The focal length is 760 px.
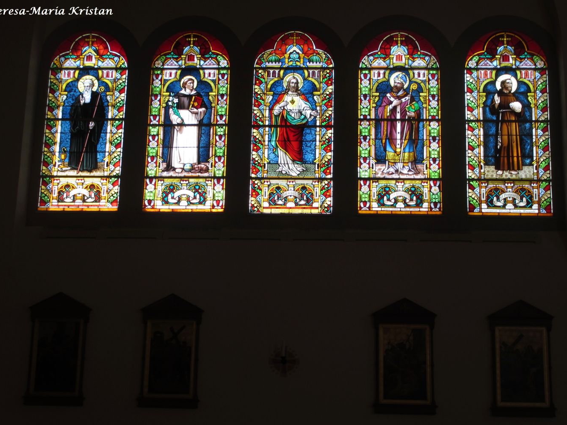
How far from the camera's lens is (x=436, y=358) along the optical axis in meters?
8.87

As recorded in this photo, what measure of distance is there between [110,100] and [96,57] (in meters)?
0.66

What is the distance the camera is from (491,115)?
9742mm

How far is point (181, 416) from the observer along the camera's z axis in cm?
885

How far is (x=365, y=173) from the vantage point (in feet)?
31.6

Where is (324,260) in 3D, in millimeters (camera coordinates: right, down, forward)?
(493, 583, 9215)

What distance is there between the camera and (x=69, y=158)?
9.88m

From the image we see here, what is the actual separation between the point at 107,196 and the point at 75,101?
1.40 meters

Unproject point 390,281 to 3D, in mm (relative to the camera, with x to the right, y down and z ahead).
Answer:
(1279, 832, 9114)

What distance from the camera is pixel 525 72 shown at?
986 centimetres

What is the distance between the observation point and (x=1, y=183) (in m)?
9.45

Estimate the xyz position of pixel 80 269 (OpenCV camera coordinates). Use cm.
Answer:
(-249, 70, 933)

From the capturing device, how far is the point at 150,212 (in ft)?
31.5

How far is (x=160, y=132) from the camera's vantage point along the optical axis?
9.92 m

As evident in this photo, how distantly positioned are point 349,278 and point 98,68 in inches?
171

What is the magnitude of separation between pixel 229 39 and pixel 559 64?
4266 millimetres

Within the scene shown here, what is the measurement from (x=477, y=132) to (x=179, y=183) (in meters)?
3.87

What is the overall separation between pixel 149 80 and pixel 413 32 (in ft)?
11.6
